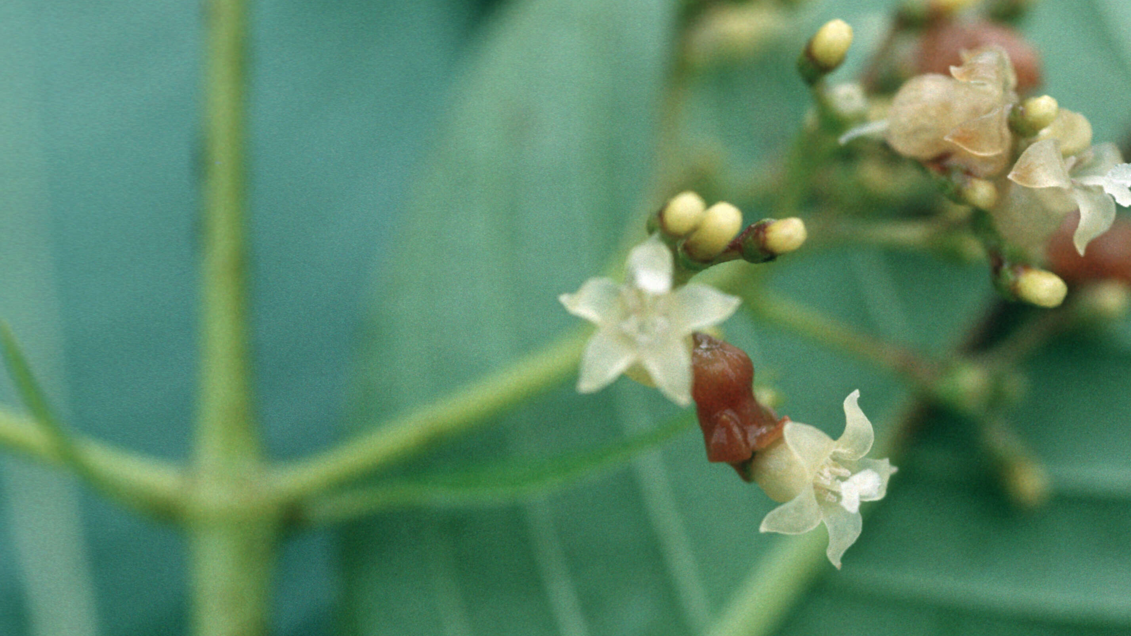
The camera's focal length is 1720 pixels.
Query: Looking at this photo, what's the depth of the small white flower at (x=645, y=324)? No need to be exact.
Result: 6 centimetres
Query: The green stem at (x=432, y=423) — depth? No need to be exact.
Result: 8 centimetres
